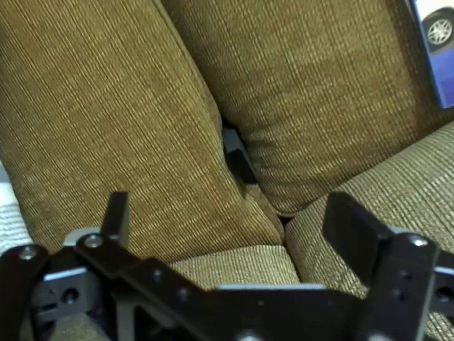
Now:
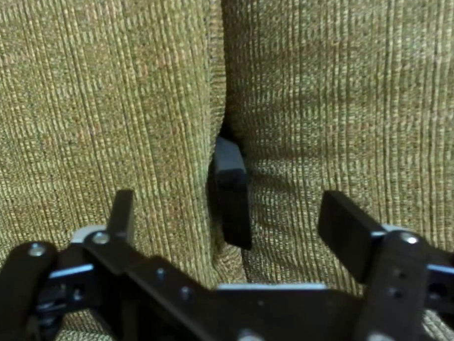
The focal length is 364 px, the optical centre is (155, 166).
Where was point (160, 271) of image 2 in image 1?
on the gripper
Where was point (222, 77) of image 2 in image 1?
[212, 102]
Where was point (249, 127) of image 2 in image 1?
[237, 118]
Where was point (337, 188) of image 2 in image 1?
[293, 135]
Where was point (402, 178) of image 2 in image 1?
[322, 119]
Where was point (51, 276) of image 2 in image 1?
on the gripper
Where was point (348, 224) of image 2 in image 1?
on the gripper
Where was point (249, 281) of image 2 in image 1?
[269, 200]
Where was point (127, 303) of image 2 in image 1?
on the gripper
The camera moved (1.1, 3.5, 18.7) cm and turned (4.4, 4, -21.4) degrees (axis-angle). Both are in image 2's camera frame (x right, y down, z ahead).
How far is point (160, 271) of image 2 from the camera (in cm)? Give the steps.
Match in image 1: it moves with the camera, so can't triangulate
Depth ≈ 9.3 cm
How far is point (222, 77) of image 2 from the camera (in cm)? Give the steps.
Match in image 1: (212, 102)
Lens distortion: small
Without the rotation = (212, 102) rotated by (-4.4, -4, 21.4) degrees = (200, 150)
Parallax in y = 150 − 77 = 73 px
Pixels from centre = 150 − 166 = -16 px
Depth = (focal length × move down − pixels from centre × move ahead) ÷ parallax = (364 × 3.5 − (-16) × 18.7) ÷ 73 = (1274 − (-299.2)) ÷ 73 = 1573.2 ÷ 73 = 21.6 cm
